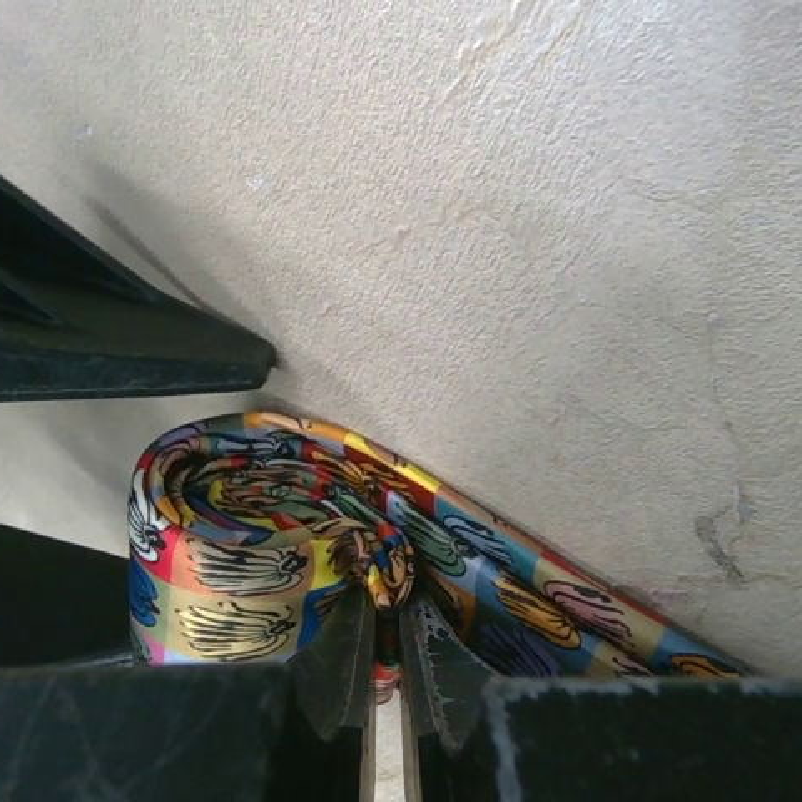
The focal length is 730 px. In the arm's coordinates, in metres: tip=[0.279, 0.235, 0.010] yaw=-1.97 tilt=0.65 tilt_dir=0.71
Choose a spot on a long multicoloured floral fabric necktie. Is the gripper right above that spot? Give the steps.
Long multicoloured floral fabric necktie: at (284, 517)
Spot straight below the gripper: (418, 563)
Offset right in the image ~ -0.015 m
Offset up in the image ~ 0.018 m
Image right, in the arm's axes = (cos(yaw), sin(yaw)) = (cos(-1.97), sin(-1.97)) = (-0.389, -0.921)
Image up, in the arm's axes = (-sin(yaw), cos(yaw)) = (0.921, -0.389)
Move = offset right * image right + offset up * image up = -0.015 * (-0.389, -0.921) + 0.018 * (0.921, -0.389) = (0.022, 0.007) m
New position = tip + move = (0.279, 0.235) + (0.022, 0.007) = (0.301, 0.242) m
Length of the move = sqrt(0.022**2 + 0.007**2) = 0.023 m
Lined up (within 0.02 m)? 0.023 >= 0.02, so no
